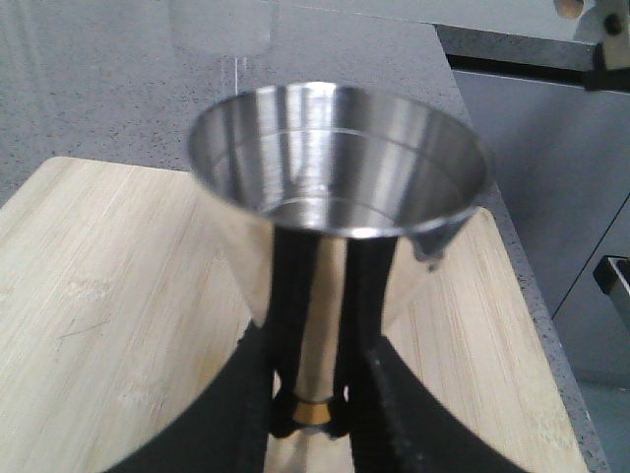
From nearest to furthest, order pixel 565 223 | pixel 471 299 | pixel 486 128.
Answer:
pixel 471 299, pixel 486 128, pixel 565 223

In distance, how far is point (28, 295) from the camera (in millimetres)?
215

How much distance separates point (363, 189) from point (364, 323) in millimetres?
47

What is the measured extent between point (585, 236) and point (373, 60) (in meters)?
0.623

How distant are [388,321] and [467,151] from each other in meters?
0.039

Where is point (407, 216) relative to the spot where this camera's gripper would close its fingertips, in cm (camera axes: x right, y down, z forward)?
(2.3, -3.3, 0.2)

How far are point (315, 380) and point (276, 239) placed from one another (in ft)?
0.113

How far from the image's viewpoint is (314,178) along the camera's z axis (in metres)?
0.124

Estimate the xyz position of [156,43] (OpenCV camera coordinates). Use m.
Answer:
(-0.166, -0.180, 0.510)

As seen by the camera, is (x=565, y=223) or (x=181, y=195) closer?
(x=181, y=195)

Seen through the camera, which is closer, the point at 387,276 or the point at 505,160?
the point at 387,276

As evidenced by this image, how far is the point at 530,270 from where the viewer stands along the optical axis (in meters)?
0.293

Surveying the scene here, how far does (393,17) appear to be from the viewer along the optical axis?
682mm

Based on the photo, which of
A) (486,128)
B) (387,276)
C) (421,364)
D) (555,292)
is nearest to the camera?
(387,276)

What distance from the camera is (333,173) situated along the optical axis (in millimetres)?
123

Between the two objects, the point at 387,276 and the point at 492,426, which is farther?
the point at 492,426

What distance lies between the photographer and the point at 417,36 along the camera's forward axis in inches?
24.79

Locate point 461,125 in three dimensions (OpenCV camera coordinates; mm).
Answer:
(30, -19, 101)

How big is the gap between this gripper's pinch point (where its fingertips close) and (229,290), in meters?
0.121

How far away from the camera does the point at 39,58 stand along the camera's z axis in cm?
44.9

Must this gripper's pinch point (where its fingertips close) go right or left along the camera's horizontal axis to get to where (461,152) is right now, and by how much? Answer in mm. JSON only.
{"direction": "right", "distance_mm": 31}

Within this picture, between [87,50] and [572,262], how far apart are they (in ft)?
3.017

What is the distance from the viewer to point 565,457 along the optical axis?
0.184 m

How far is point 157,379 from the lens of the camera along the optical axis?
0.191 meters

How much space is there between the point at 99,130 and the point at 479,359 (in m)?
0.304

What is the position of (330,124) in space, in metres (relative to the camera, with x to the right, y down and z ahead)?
(0.004, -0.022, 0.118)

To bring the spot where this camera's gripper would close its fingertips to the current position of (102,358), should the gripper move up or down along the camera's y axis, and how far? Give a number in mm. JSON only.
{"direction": "down", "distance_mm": 23}
